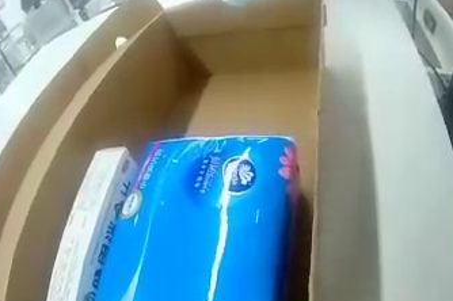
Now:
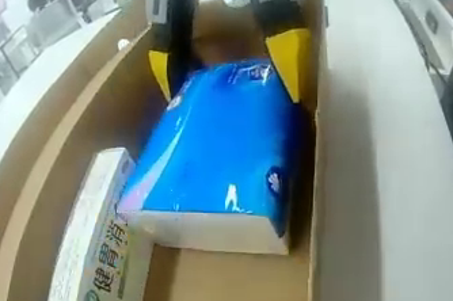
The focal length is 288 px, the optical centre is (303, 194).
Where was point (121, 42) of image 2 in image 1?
[118, 40]
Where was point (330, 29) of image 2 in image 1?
[328, 28]
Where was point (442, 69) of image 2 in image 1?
[440, 69]
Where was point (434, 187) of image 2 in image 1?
[432, 187]
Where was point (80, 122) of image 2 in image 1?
[78, 121]
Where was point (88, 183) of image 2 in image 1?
[86, 183]
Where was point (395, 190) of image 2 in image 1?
[393, 189]
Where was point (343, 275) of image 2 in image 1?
[342, 275]
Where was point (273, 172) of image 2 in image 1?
moved
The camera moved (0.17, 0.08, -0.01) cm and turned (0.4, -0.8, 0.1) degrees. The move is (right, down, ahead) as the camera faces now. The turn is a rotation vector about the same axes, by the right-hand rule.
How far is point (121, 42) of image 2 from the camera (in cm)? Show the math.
Match in image 1: (118, 40)
Lens distortion: too large to triangulate
Depth by eye ≈ 23.1 cm
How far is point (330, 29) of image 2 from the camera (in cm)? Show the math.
Match in image 1: (328, 28)
Lens distortion: too large to triangulate
Depth by eye ≈ 32.1 cm
